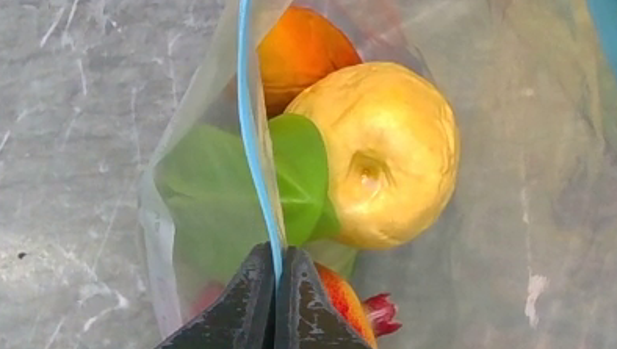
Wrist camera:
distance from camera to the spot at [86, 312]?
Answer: roughly 33.3 centimetres
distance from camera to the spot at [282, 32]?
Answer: roughly 26.7 centimetres
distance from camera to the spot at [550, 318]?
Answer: roughly 41.6 centimetres
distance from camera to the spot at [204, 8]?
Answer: roughly 38.6 centimetres
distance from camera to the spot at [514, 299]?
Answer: roughly 41.1 centimetres
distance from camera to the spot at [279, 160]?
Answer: roughly 21.4 centimetres
